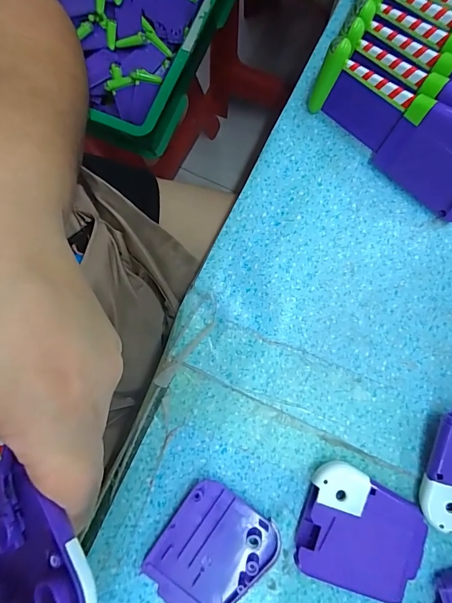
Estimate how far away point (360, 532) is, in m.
0.175
